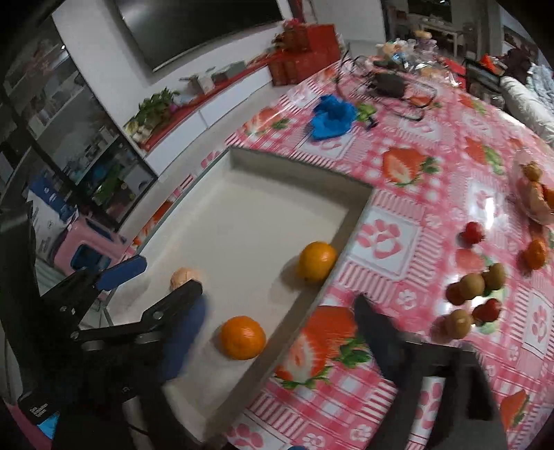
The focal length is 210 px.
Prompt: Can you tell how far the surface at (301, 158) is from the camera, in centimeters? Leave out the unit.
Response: 28.6

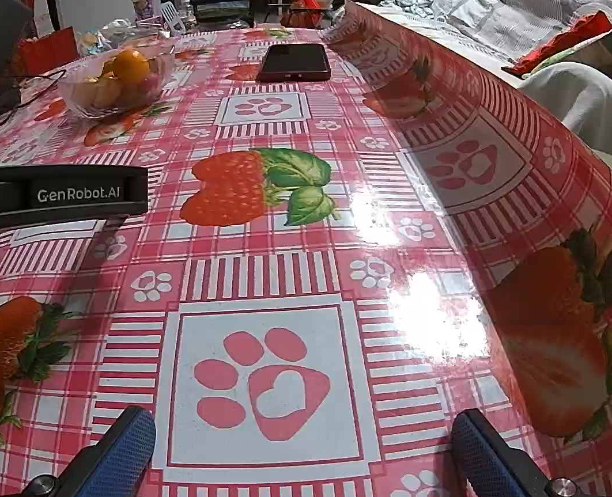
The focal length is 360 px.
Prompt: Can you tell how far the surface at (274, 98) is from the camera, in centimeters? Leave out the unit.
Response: 30.3

